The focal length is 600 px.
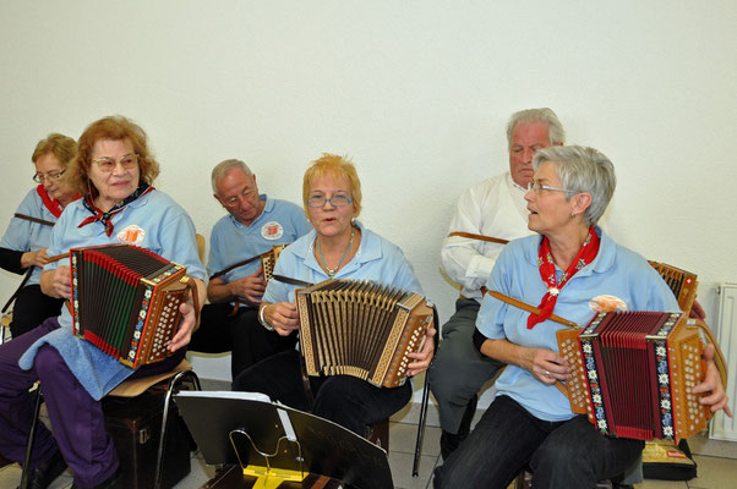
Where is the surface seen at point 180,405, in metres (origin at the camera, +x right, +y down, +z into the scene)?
(-0.62, 0.53, 2.00)

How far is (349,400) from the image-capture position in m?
2.17

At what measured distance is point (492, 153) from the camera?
3279 millimetres

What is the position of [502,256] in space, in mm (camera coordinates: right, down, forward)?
(488, 42, 2201)

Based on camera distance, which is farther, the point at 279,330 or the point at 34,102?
the point at 34,102

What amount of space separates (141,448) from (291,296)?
901 millimetres

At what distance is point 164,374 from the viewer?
2.62 m

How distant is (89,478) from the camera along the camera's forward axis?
2.38 m

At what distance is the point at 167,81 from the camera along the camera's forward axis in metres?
3.84

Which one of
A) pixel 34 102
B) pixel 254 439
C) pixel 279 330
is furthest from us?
pixel 34 102

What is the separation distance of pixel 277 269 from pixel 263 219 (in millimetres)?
780

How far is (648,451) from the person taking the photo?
2.83m

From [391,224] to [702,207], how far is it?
160 centimetres

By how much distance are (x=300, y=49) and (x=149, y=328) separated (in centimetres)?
201

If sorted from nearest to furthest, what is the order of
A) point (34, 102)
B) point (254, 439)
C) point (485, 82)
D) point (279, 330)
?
point (254, 439), point (279, 330), point (485, 82), point (34, 102)

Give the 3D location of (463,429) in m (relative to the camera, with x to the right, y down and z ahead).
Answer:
(0.43, 0.84, 2.74)

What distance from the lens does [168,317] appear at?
7.48 ft

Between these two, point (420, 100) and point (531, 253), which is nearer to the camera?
point (531, 253)

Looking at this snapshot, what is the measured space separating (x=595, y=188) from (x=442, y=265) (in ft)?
3.68

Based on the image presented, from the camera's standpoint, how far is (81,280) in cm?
233

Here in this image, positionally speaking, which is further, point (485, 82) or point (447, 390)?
point (485, 82)

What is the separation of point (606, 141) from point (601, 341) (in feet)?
5.52

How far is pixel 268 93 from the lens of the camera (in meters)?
3.64
